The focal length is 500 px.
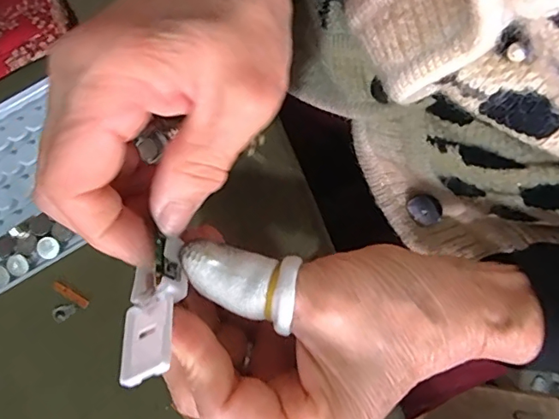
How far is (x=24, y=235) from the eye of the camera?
253 mm

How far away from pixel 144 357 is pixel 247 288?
42 millimetres

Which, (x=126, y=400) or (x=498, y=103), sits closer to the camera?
(x=498, y=103)

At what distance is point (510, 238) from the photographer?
0.30 metres

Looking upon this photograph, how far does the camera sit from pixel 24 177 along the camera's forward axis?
268mm

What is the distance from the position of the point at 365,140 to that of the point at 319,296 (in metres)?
0.15

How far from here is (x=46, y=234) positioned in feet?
0.84

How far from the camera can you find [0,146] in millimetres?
272

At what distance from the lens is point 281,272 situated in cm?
17.9

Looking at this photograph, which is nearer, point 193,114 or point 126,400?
point 193,114

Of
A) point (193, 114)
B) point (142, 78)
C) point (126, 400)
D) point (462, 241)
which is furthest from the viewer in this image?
point (462, 241)

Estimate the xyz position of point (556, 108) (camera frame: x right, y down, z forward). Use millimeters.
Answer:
(111, -41, 203)

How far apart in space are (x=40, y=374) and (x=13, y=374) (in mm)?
15

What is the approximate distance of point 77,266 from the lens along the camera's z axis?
25.7cm

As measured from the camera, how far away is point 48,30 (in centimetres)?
27.5

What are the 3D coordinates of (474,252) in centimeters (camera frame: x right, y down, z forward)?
(11.9, 2.6, 30.7)

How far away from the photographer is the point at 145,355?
0.534ft

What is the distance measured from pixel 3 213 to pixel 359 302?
0.20 metres

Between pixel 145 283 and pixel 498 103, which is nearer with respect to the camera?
pixel 145 283

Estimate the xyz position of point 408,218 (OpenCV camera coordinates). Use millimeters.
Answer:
(82, 6, 317)

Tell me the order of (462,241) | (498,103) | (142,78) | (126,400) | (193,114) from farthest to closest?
(462,241) > (126,400) > (498,103) > (193,114) > (142,78)

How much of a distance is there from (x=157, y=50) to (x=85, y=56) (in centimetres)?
2.0

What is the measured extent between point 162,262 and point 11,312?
13.5 cm
